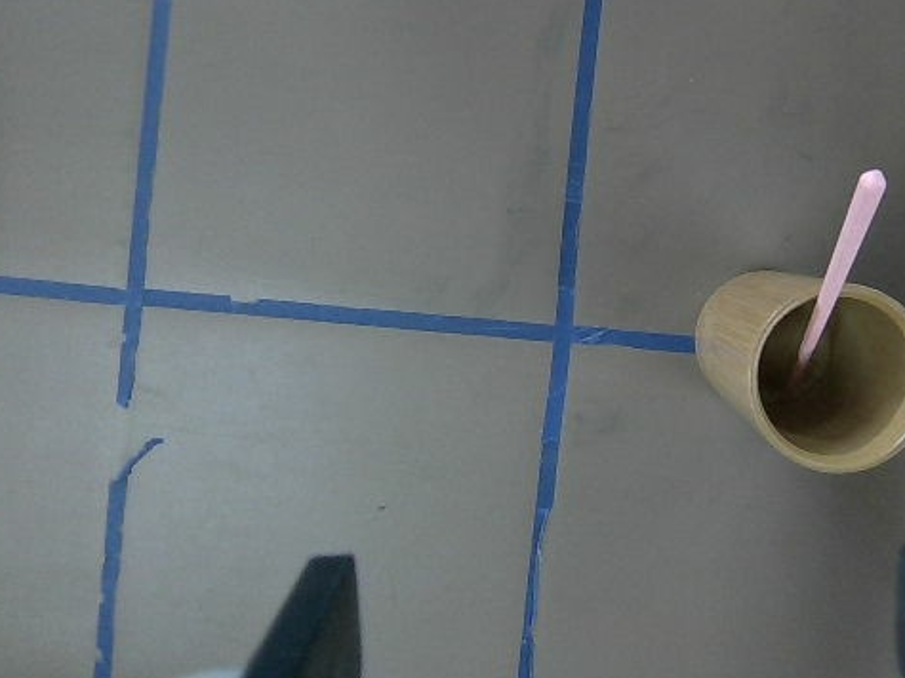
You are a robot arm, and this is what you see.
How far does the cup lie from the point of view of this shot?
~43.3 cm
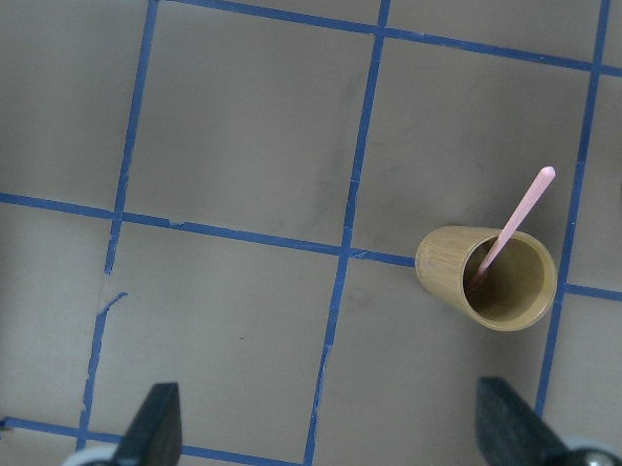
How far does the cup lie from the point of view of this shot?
~44.1 cm
